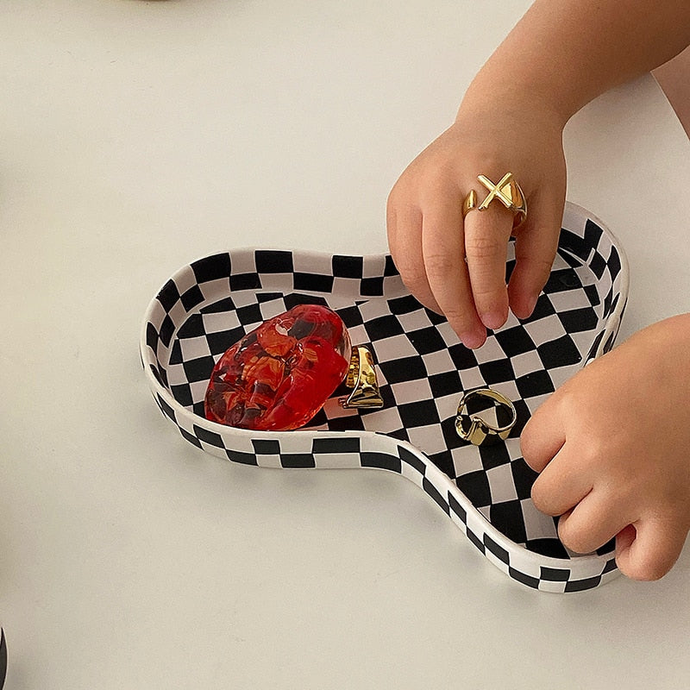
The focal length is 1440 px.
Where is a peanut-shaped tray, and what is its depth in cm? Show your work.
Position in the image: (403, 382)
Edge pixels: (147, 320), (534, 410)
Apparent size = √((534 − 147)² + (410 − 320)²) = 397 px
Real size ≈ 14.0 cm
Depth = focal length × real size ÷ apparent size = 1440 × 14.0 ÷ 397 = 50.8 cm
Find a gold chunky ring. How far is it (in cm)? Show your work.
Position in the image: (500, 194)
Edge pixels: (467, 194), (526, 202)
Apparent size = √((526 − 467)² + (202 − 194)²) = 60 px
Real size ≈ 2.1 cm
Depth = focal length × real size ÷ apparent size = 1440 × 2.1 ÷ 60 = 50.4 cm
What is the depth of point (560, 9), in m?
0.58
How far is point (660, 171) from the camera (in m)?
0.57
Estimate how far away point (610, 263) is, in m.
0.52
